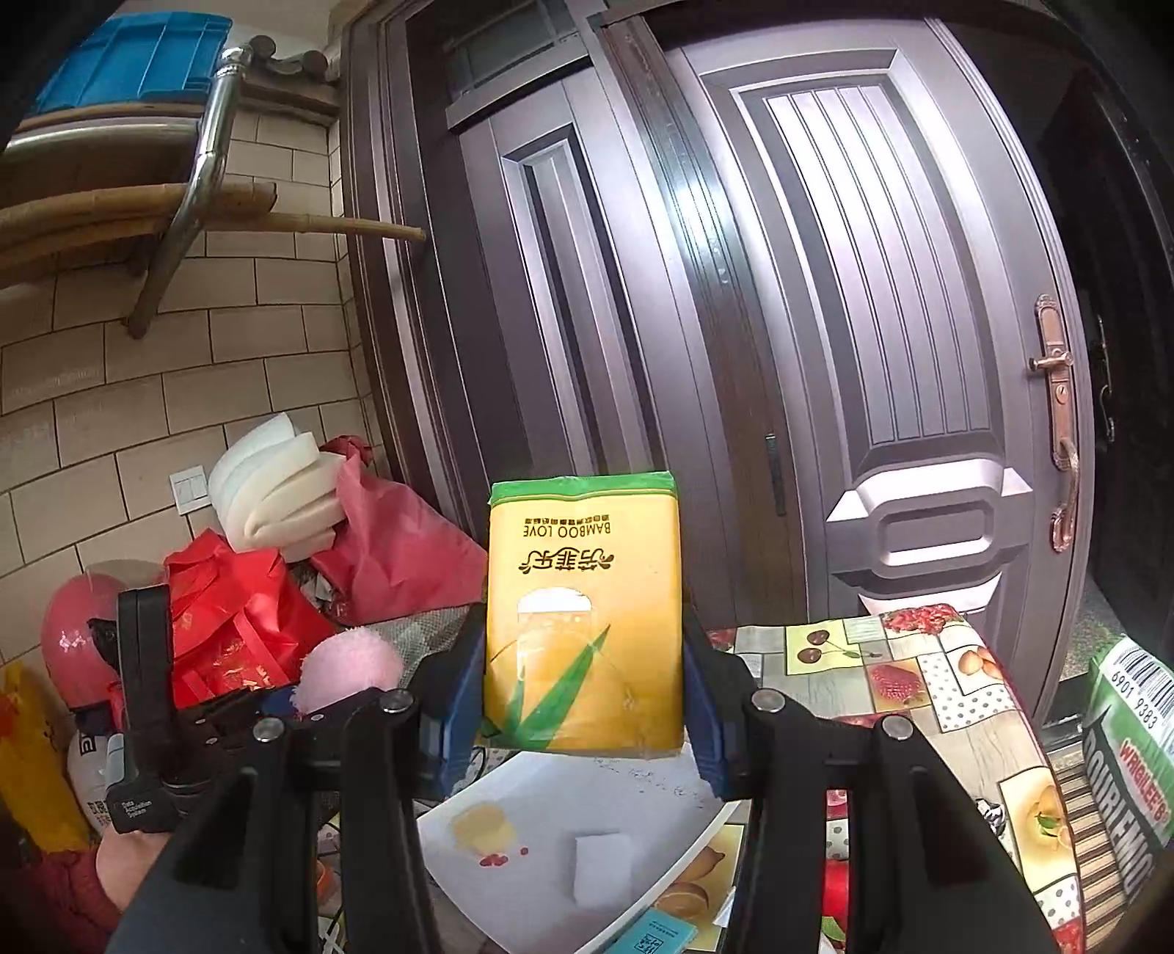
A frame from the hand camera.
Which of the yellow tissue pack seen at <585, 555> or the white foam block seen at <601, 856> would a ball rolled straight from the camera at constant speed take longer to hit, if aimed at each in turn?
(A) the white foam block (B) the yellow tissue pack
A
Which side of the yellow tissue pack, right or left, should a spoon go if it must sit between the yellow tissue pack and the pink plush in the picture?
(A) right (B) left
B
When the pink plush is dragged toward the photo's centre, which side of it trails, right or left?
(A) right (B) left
B
